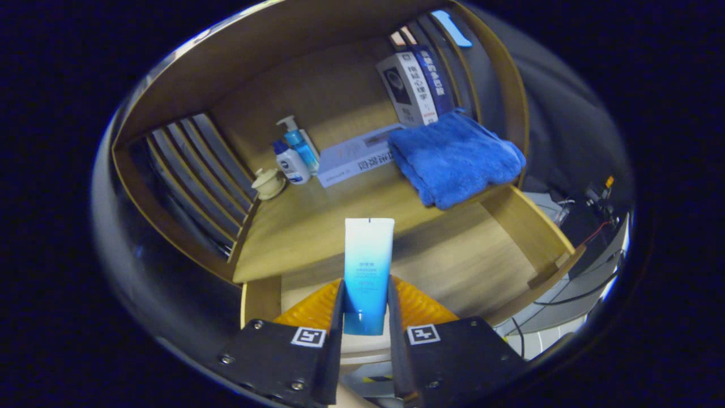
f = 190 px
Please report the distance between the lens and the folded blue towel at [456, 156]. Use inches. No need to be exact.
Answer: Roughly 8 in
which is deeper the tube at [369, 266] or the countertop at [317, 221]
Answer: The countertop
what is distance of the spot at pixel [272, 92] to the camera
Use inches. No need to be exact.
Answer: Roughly 13 in
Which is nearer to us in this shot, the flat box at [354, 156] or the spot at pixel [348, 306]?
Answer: The spot at pixel [348, 306]
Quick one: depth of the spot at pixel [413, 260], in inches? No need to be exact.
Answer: Roughly 12 in
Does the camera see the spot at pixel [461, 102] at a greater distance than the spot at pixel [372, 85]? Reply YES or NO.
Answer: NO
